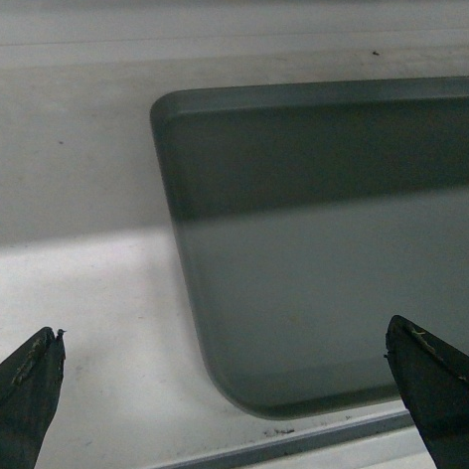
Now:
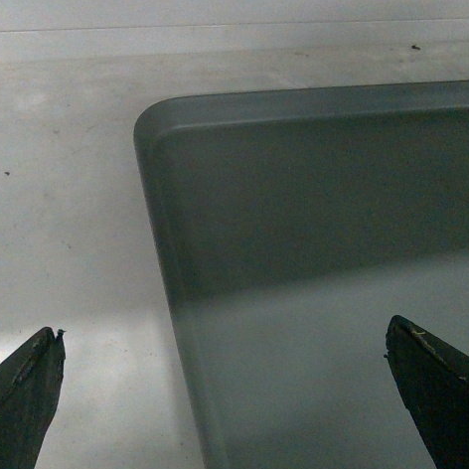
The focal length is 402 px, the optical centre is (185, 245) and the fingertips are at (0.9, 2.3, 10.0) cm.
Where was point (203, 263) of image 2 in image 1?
[197, 200]
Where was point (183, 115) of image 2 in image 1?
[185, 104]
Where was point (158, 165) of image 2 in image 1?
[167, 138]
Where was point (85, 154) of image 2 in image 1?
[115, 131]
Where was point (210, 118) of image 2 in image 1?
[205, 106]
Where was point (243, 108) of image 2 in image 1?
[231, 99]
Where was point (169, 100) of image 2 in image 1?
[175, 92]
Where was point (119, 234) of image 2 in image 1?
[140, 182]
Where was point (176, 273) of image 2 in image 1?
[178, 206]
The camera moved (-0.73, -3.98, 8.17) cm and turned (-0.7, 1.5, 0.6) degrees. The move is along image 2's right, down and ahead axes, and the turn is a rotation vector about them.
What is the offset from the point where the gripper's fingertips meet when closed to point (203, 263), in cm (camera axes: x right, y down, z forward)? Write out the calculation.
In image 1: (197, 200)
Lens distortion: small
Without the rotation = (197, 200) rotated by (0.7, -1.5, -0.6) degrees = (186, 195)
Disparity in y = 195 - 263 = -68 px
Pixels from centre = 195 - 245 = -50 px
Depth = (focal length × move down - pixels from centre × move ahead) / disparity = (402 × (-3.98) - (-50) × 8.17) / (-68) = (-1599.96 - (-408.5)) / (-68) = -1191.46 / (-68) = 17.5 cm
Right of the camera = (x - centre x) × depth / focal length = (203 - 185) × 17.5 / 402 = 0.8 cm
Down from the camera = (y - centre y) × depth / focal length = (263 - 245) × 17.5 / 402 = 0.8 cm
Offset = (right, down, depth) - fingertips = (0.8, 0.8, 17.5) - (0.9, 2.3, 10.0) = (-0.1, -1.5, 7.5) cm
Between the fingers? no
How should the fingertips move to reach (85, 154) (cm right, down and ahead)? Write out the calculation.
In image 1: (115, 131)
Lens distortion: small
Without the rotation = (115, 131) rotated by (0.7, -1.5, -0.6) degrees = (103, 126)
Disparity in y = 126 - 154 = -28 px
Pixels from centre = 126 - 245 = -119 px
Depth = (focal length × move down - pixels from centre × move ahead) / disparity = (402 × (-3.98) - (-119) × 8.17) / (-28) = (-1599.96 - (-972.23)) / (-28) = -627.73 / (-28) = 22.4 cm
Right of the camera = (x - centre x) × depth / focal length = (85 - 185) × 22.4 / 402 = -5.6 cm
Down from the camera = (y - centre y) × depth / focal length = (154 - 245) × 22.4 / 402 = -5.1 cm
Offset = (right, down, depth) - fingertips = (-5.6, -5.1, 22.4) - (0.9, 2.3, 10.0) = (-6.5, -7.4, 12.4) cm
Between the fingers? no
